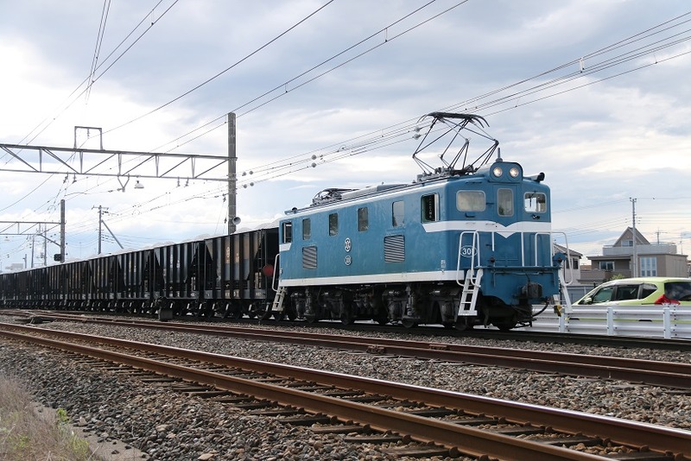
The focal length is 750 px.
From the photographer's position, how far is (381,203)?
1841 centimetres

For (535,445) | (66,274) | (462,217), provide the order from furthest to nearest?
(66,274)
(462,217)
(535,445)

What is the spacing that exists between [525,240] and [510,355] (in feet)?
17.6

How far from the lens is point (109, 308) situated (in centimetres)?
4309

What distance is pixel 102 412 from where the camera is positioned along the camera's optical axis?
8484 millimetres

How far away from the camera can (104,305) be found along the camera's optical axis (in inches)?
1710

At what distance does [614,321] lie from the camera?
671 inches

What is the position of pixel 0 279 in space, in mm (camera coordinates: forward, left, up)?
(69062, 31769, -4493)

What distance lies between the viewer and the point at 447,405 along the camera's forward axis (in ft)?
25.4

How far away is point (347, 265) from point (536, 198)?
17.0 feet

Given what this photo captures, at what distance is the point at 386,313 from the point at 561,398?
11768mm

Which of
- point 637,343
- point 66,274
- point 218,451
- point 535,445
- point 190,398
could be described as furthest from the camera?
point 66,274

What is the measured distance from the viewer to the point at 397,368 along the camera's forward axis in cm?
1127

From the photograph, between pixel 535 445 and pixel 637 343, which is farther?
pixel 637 343

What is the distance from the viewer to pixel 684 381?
886cm

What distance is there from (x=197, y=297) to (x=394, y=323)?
38.5ft

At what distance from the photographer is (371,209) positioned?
1872 centimetres

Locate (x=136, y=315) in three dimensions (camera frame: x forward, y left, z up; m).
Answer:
(36.00, 10.01, -4.08)

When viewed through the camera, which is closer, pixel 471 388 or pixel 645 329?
pixel 471 388

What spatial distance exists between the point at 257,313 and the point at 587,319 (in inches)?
474

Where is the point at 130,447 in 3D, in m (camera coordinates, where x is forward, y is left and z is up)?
(6.80, 1.95, -1.97)

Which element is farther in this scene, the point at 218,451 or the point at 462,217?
the point at 462,217

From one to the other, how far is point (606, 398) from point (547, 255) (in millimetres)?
9155
